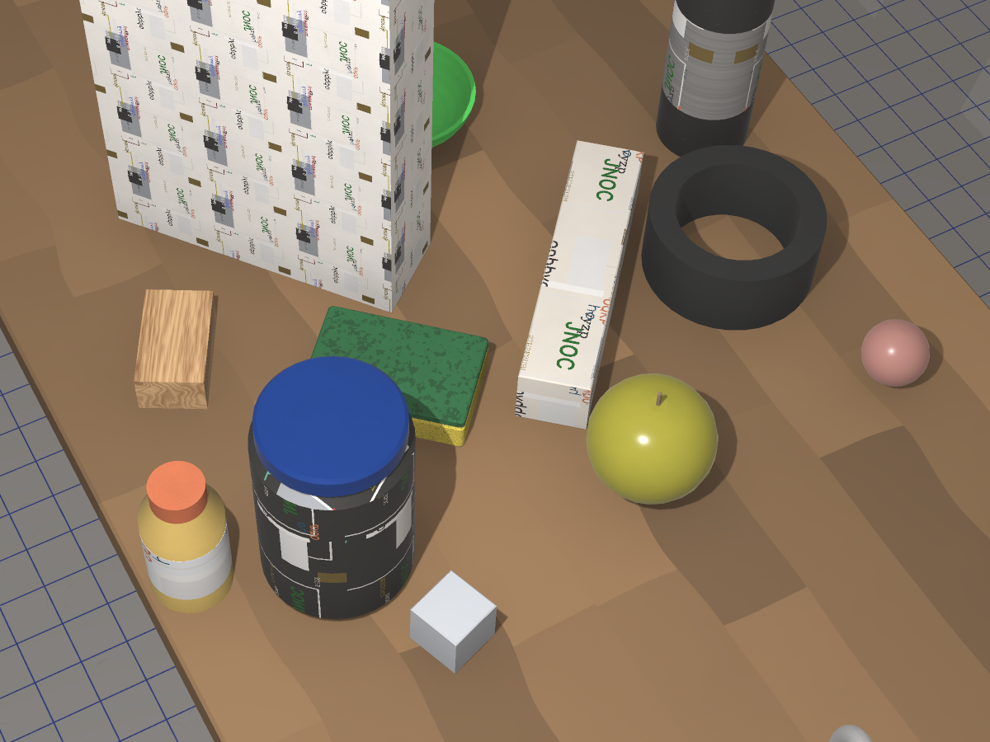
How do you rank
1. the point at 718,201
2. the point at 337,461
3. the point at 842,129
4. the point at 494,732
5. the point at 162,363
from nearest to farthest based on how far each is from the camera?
the point at 337,461
the point at 494,732
the point at 162,363
the point at 718,201
the point at 842,129

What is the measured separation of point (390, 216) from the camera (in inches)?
44.36

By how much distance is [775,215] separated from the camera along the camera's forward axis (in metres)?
1.236

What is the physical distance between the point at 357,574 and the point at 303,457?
0.299ft

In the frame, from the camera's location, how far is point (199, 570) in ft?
3.421

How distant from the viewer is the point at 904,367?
1154mm

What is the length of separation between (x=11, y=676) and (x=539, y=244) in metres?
0.953

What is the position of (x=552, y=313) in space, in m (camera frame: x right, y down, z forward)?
(0.033, -0.033, 1.154)

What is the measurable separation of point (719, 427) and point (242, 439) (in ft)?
0.909

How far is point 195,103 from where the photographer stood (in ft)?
3.661

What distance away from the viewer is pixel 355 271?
3.875 feet

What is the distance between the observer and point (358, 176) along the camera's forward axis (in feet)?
3.641

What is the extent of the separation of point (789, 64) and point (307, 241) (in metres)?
1.426

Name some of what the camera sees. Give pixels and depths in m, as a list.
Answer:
- box (579, 286): 1.166 m

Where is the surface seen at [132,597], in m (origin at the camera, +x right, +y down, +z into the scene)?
(-0.367, 0.229, 2.008)

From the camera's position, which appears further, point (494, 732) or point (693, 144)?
point (693, 144)

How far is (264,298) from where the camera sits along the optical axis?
1.203 metres

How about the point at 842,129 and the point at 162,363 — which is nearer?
the point at 162,363
